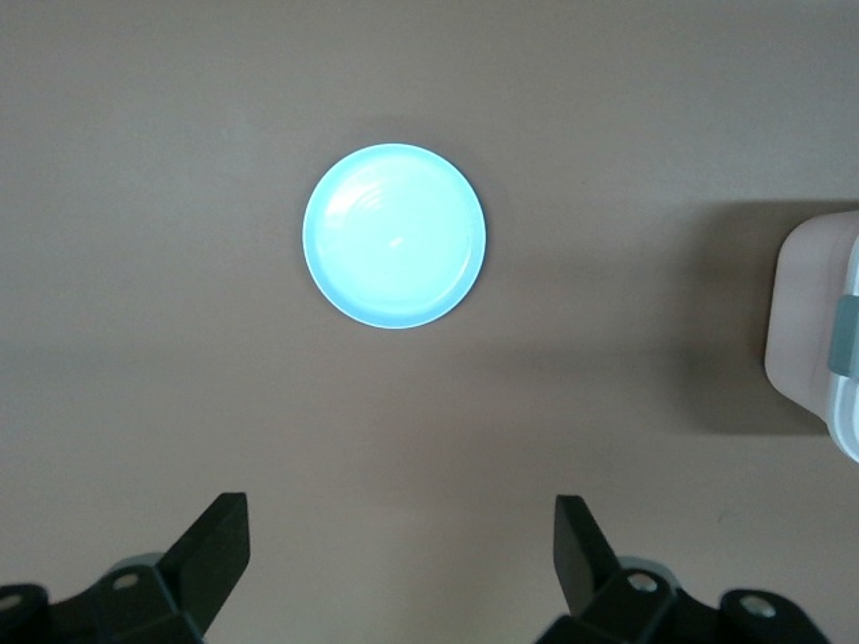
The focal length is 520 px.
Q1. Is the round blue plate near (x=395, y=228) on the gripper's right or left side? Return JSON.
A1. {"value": "left"}

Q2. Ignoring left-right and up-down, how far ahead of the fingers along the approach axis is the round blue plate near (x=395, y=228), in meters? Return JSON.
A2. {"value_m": 0.385}

